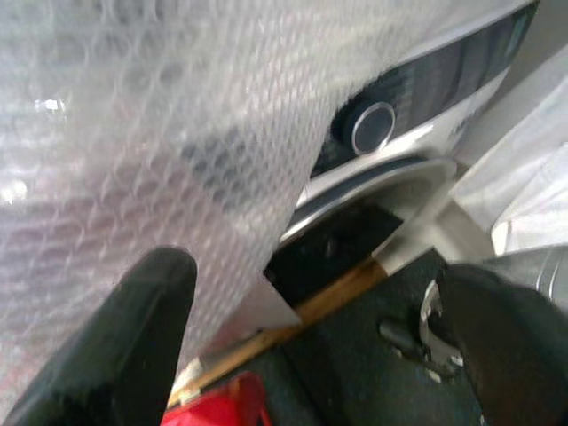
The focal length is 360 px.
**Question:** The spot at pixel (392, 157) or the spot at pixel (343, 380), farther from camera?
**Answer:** the spot at pixel (343, 380)

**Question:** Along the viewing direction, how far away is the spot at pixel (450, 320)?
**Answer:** 9.7 cm

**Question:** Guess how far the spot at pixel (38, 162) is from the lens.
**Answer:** 9.5 cm

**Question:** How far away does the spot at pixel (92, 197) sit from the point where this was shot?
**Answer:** 10.5 cm

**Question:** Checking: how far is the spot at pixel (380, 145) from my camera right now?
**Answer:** 35.6 cm

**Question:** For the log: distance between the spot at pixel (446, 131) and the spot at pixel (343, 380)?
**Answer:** 55.2 cm

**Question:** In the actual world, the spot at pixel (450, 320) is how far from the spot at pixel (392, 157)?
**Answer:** 34.9 cm

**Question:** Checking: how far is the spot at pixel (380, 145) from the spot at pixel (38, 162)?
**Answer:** 31.1 cm

